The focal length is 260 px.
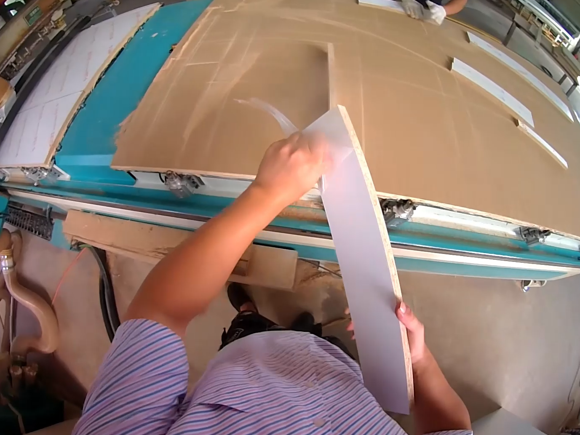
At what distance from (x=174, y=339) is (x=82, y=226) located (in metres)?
1.216

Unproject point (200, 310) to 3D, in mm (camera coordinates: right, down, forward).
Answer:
(-108, 113, 286)

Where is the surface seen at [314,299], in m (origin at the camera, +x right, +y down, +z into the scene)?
(0.132, 0.426, 1.295)

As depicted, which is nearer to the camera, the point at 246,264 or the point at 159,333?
the point at 159,333

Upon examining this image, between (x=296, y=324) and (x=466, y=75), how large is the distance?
4.796ft

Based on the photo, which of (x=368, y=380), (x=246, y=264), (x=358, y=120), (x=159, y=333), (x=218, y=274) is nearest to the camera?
(x=159, y=333)

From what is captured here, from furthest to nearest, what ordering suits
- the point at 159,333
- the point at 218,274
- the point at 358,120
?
the point at 358,120 > the point at 218,274 > the point at 159,333

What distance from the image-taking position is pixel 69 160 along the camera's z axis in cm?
73.0

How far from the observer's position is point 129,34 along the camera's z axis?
3.161 feet

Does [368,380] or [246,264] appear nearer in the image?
[368,380]

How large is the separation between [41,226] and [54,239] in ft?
1.127

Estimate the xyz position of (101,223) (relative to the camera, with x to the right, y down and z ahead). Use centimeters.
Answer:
(-92.4, 2.9, 102.8)

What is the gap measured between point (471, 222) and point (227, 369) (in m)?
0.847

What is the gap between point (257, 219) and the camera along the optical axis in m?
0.354

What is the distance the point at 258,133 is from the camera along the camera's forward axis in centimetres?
66.8

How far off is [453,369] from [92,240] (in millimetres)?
2361

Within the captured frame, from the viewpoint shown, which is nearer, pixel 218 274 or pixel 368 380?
pixel 218 274

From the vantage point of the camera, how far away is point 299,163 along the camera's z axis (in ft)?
1.113

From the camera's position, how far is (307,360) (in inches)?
13.87

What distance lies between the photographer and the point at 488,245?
29.14 inches

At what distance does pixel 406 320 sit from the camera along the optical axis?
302 mm

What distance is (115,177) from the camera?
0.824 metres

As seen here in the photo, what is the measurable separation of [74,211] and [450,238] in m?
1.752
